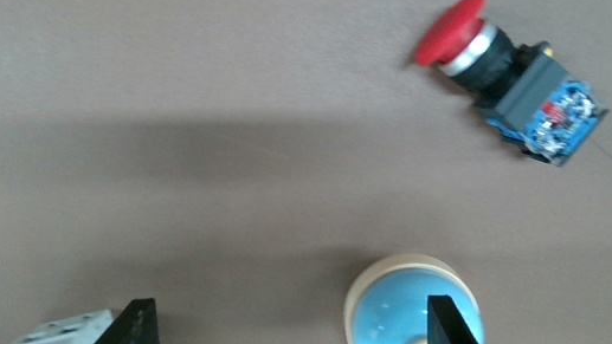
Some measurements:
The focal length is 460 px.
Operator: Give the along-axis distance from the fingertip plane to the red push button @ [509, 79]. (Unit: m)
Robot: 0.037
